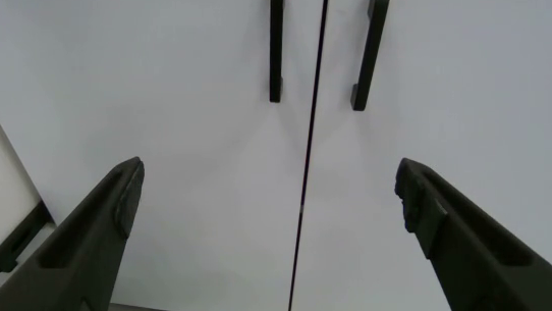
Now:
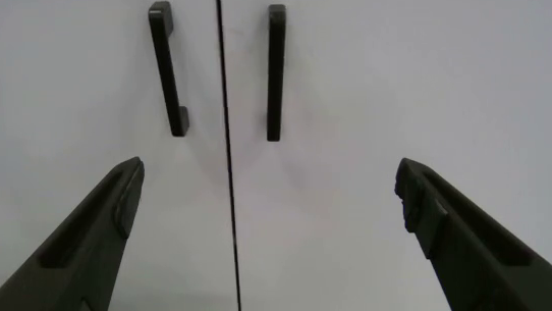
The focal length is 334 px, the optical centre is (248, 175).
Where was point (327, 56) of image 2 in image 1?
[418, 36]
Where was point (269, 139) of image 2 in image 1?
[354, 108]
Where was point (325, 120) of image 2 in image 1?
[406, 96]
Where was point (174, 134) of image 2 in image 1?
[271, 99]
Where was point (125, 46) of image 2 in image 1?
[239, 19]
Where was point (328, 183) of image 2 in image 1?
[399, 157]
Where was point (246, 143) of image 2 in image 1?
[331, 113]
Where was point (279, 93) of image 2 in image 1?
[374, 65]
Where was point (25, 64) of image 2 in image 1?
[149, 32]
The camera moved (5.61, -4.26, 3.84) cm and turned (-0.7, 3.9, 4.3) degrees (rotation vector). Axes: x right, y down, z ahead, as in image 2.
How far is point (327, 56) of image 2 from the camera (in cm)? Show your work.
Match in image 1: (418, 36)
Lens distortion: small
Without the rotation = (418, 36) rotated by (0.7, -3.9, -4.3) degrees = (381, 24)
Parallax in x = 381 - 327 = 54 px
Pixels from centre = 381 - 248 = 133 px
Depth = (focal length * move right - pixels from centre * move ahead) / parallax = (334 * 5.61 - 133 * 3.84) / 54 = (1873.74 - 510.72) / 54 = 1363.02 / 54 = 25.2 cm
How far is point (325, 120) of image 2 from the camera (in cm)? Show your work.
Match in image 1: (406, 96)
Lens distortion: small
Without the rotation = (406, 96) rotated by (0.7, -3.9, -4.3) degrees = (373, 83)
Parallax in x = 373 - 325 = 48 px
Pixels from centre = 373 - 248 = 125 px
Depth = (focal length * move right - pixels from centre * move ahead) / parallax = (334 * 5.61 - 125 * 3.84) / 48 = (1873.74 - 480) / 48 = 1393.74 / 48 = 29.0 cm
